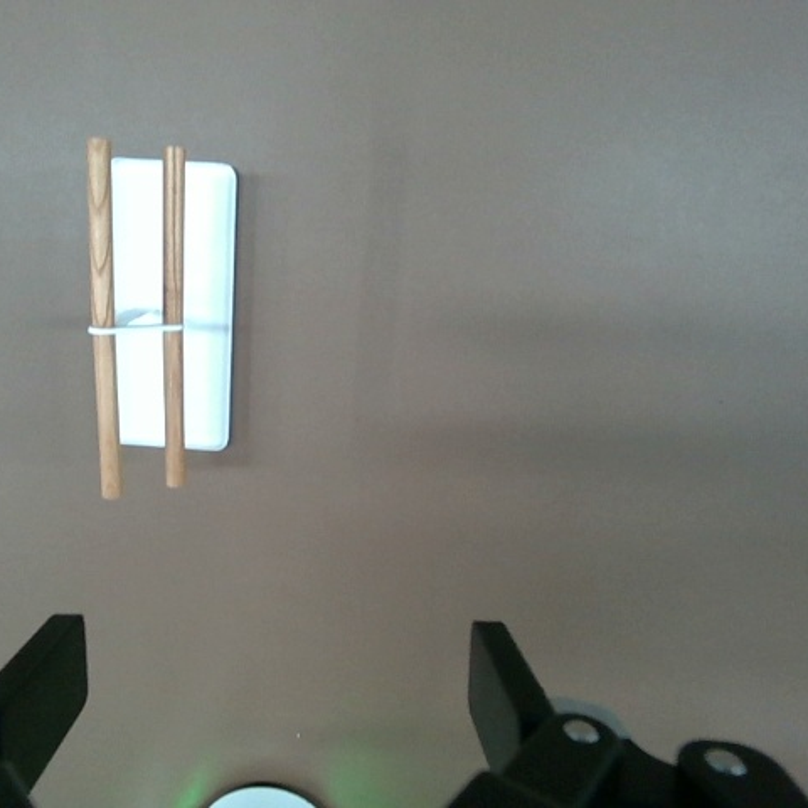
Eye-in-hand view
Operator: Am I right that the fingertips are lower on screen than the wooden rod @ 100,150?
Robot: Yes.
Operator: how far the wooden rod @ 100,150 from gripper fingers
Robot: About 35.4 cm.
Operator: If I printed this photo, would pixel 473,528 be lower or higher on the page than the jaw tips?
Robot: Higher.
